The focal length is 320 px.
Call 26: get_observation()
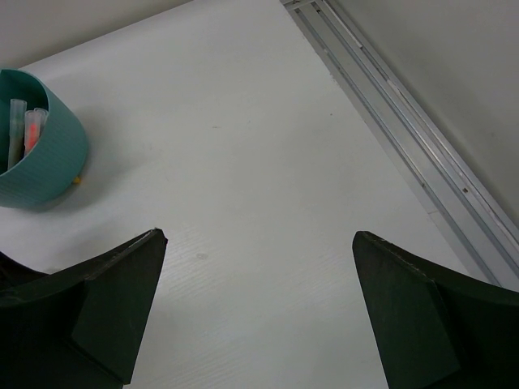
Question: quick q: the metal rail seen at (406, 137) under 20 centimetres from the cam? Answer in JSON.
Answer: {"estimate": false}

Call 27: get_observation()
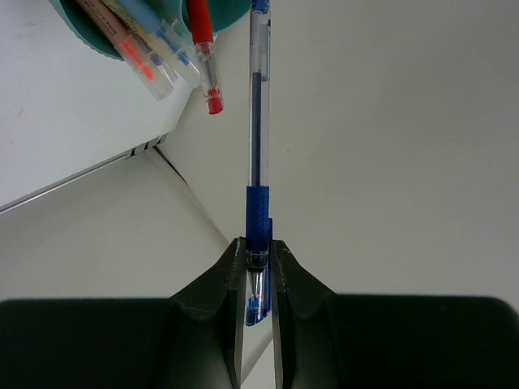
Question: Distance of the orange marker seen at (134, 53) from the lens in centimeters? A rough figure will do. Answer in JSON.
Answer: {"estimate_cm": 18}

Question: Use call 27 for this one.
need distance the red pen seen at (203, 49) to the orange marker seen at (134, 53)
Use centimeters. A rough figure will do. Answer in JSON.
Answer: {"estimate_cm": 4}

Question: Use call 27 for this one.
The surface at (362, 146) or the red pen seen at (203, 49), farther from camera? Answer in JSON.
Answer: {"estimate": "surface at (362, 146)"}

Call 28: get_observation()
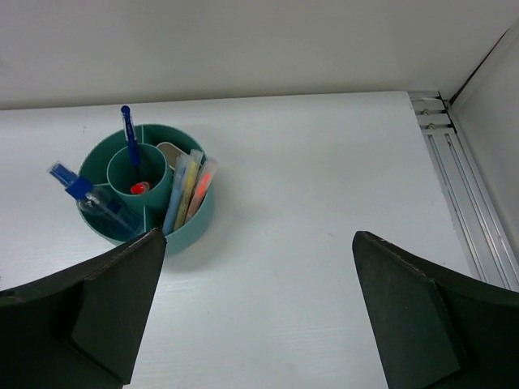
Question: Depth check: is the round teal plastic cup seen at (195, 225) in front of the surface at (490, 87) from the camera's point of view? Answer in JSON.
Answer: {"estimate": true}

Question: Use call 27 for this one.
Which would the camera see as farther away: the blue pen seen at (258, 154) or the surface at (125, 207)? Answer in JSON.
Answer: {"estimate": "surface at (125, 207)"}

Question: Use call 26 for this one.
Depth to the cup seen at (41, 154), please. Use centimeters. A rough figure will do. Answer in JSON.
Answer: {"estimate_cm": 33}

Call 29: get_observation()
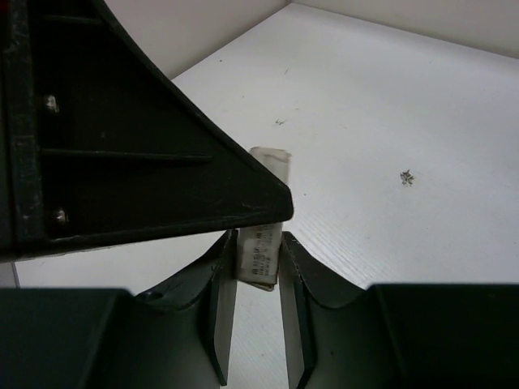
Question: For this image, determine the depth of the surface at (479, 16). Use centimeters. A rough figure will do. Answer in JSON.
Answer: {"estimate_cm": 44}

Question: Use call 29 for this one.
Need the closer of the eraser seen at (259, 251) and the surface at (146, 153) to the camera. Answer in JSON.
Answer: {"estimate": "surface at (146, 153)"}

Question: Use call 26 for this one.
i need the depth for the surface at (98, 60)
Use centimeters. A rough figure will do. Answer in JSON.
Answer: {"estimate_cm": 48}

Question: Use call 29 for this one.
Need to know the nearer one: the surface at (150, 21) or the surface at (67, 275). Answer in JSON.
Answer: {"estimate": "surface at (67, 275)"}

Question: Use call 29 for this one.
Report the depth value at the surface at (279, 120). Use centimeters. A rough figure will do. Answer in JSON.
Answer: {"estimate_cm": 48}

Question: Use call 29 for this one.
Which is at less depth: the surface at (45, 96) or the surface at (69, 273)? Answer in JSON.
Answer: {"estimate": "surface at (45, 96)"}

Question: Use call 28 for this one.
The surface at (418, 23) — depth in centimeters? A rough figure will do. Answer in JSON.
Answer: {"estimate_cm": 43}

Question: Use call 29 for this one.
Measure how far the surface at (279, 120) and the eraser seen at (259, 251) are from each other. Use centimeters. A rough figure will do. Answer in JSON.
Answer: {"estimate_cm": 38}

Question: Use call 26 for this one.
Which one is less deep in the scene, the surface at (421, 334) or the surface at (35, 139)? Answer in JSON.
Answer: {"estimate": "surface at (421, 334)"}

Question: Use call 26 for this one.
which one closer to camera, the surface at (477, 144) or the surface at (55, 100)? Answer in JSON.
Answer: {"estimate": "surface at (55, 100)"}

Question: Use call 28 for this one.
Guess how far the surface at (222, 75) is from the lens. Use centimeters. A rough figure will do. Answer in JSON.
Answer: {"estimate_cm": 49}

